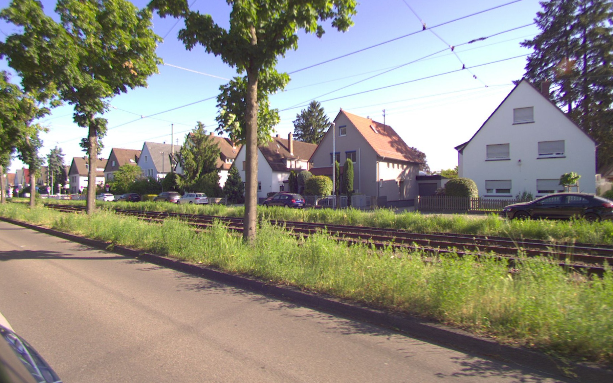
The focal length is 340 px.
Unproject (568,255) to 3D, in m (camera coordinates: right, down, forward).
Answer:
(6.06, 1.43, 8.05)

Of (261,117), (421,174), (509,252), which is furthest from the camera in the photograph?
(421,174)

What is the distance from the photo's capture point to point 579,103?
43932 mm

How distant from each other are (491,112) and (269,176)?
2525 centimetres

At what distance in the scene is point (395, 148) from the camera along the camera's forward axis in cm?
3852

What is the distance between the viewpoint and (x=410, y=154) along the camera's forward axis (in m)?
40.8

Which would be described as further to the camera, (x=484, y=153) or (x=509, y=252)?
(x=484, y=153)

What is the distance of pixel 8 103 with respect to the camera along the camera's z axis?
1935 cm

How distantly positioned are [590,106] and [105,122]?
53404 millimetres

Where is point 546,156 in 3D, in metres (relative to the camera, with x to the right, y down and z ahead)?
(17.61, -2.52, 25.37)

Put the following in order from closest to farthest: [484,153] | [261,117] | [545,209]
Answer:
[261,117] → [545,209] → [484,153]

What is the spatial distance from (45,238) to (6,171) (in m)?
22.5

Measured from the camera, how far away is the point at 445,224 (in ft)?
41.7

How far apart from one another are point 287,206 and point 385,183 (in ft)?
39.9

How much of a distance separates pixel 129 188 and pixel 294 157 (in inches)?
1138

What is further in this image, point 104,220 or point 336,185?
point 336,185

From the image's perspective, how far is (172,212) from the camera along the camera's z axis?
24314 millimetres

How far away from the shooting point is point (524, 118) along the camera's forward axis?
26.1 metres

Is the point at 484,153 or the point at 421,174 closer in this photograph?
the point at 484,153

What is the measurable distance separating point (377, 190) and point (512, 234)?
22.2 metres

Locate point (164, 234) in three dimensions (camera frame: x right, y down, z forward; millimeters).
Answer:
(-3512, 1047, 8267)

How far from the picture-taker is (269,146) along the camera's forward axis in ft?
152

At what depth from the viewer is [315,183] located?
100 feet
